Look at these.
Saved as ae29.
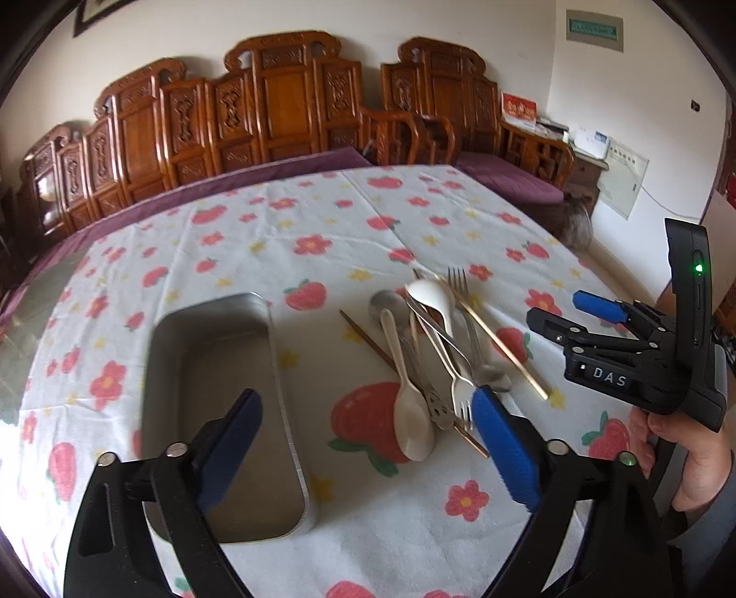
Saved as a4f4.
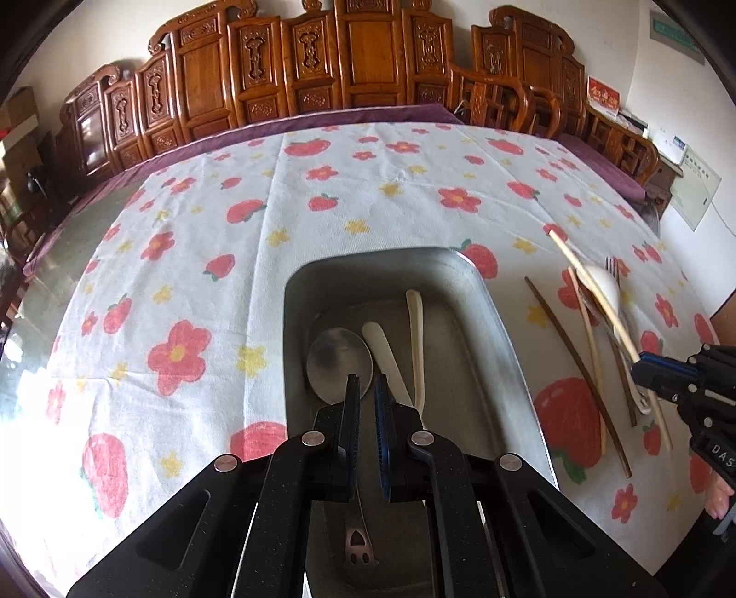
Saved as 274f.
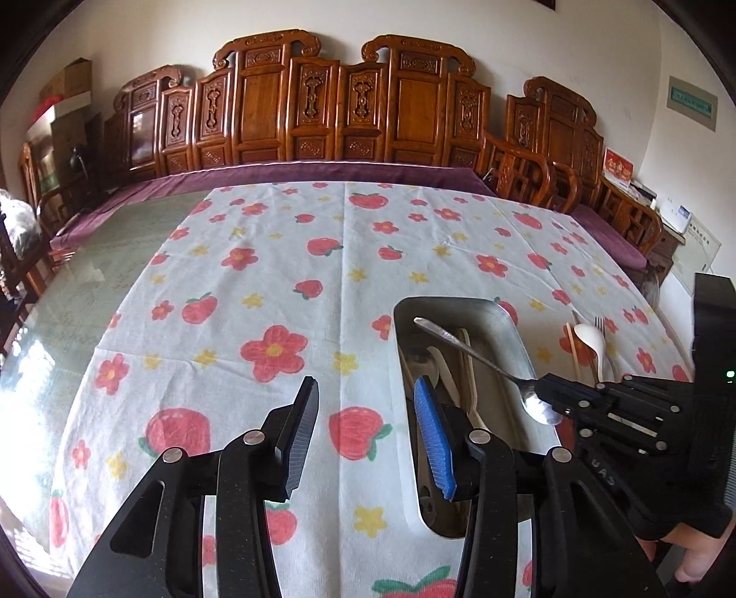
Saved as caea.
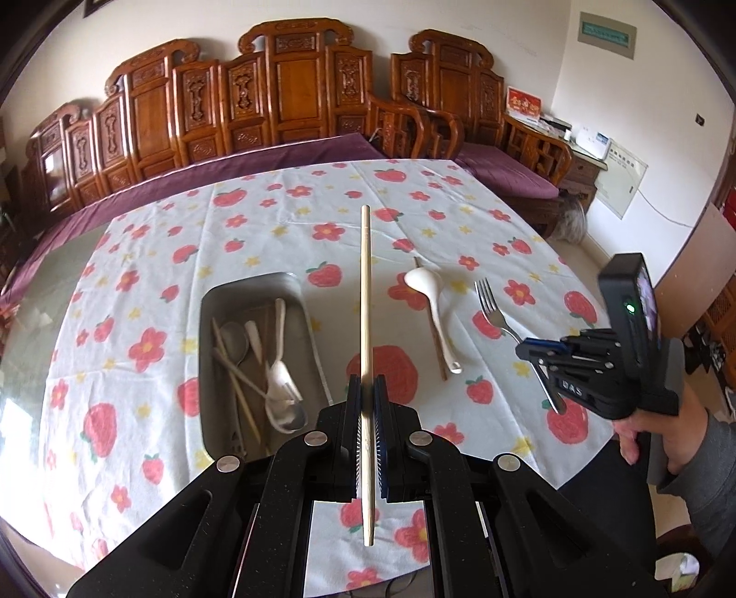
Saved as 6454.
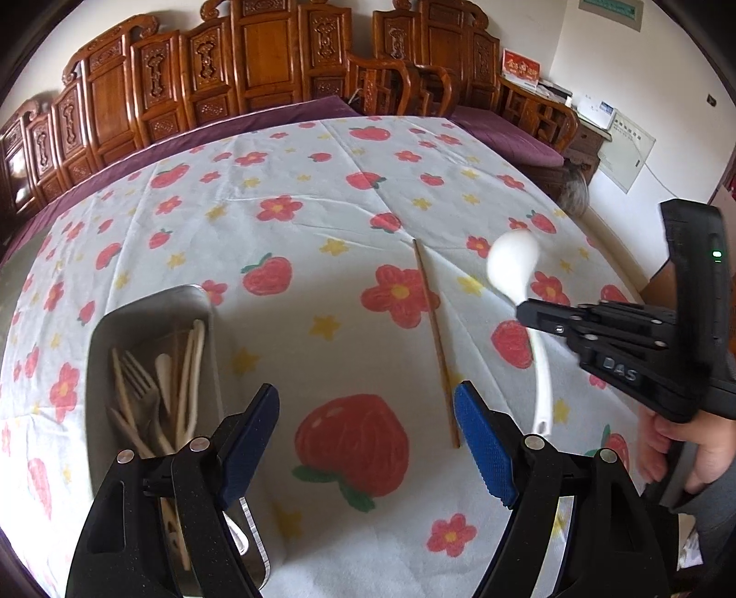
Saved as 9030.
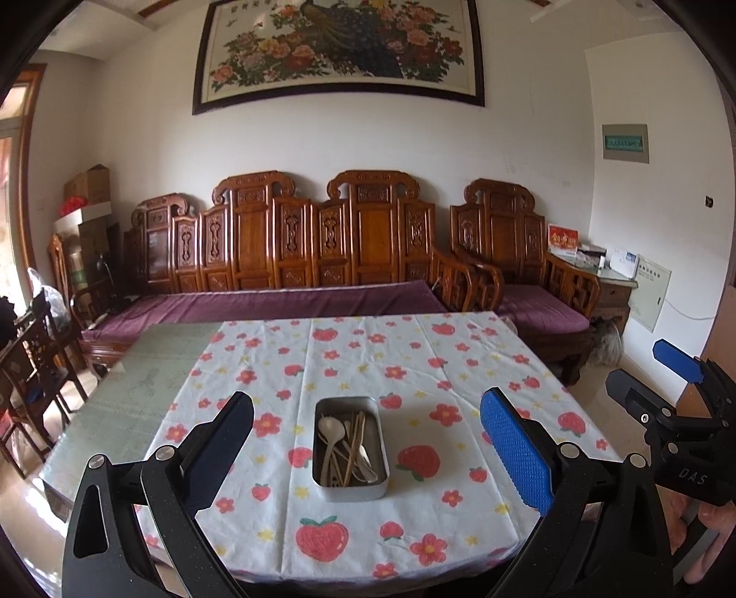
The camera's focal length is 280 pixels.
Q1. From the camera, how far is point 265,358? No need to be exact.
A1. 758 millimeters

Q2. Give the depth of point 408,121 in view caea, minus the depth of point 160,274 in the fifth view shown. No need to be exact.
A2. 587 millimeters

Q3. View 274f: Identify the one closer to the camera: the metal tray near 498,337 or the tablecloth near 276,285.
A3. the metal tray

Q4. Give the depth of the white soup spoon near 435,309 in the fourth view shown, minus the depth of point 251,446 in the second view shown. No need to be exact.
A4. 199 millimeters

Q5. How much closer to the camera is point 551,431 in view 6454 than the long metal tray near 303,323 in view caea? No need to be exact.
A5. 156 millimeters

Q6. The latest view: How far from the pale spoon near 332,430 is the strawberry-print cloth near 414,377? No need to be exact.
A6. 276 millimeters

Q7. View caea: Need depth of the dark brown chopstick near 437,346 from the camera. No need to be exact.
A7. 337 millimeters

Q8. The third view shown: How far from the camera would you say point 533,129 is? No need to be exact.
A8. 1024 millimeters

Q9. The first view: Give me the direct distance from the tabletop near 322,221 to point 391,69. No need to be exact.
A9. 1153 millimeters

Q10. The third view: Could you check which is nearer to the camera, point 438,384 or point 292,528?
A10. point 292,528

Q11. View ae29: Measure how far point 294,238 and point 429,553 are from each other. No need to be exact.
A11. 421 millimeters

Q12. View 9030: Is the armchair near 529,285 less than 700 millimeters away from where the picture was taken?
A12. no

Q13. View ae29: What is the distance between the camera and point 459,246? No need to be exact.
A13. 408 millimeters

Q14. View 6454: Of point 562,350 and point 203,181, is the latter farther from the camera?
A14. yes

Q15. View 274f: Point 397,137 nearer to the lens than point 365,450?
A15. no

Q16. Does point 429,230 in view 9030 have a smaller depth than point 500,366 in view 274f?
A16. no

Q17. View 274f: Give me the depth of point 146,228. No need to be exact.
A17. 454 millimeters

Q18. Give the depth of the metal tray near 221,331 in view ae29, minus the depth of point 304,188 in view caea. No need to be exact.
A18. -303 millimeters

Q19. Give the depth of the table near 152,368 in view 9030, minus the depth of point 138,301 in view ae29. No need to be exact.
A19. 356 millimeters

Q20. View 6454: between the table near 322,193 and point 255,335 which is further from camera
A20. the table near 322,193

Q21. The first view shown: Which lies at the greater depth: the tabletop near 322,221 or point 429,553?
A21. the tabletop near 322,221

